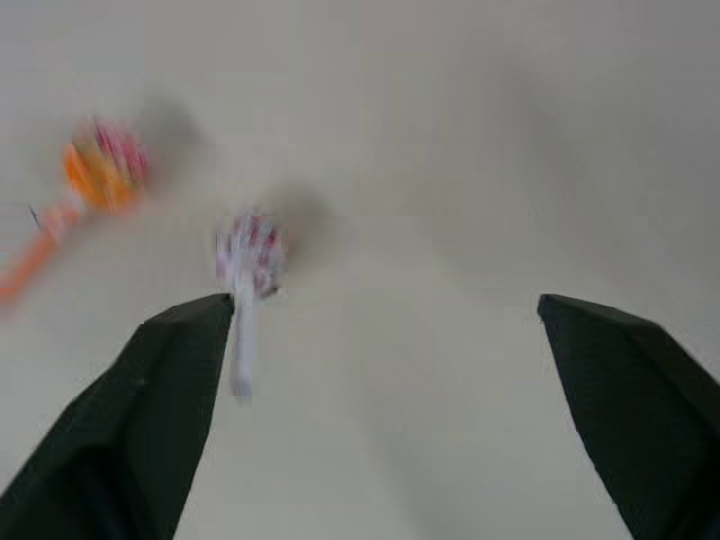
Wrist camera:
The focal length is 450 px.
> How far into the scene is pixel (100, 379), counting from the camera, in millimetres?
~63 mm.
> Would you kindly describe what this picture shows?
A slightly blurry view shows two wrapped lollipops, one with an orange stick and one with a white stick, lying on a pale surface, with two dark gripper fingers at the lower edges.
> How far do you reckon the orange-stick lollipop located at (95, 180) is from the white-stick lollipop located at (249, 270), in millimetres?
~60 mm.
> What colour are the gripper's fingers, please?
Black or very dark
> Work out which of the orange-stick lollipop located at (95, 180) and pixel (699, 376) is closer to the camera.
Pixel (699, 376).
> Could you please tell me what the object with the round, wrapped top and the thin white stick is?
It looks like a wrapped lollipop.
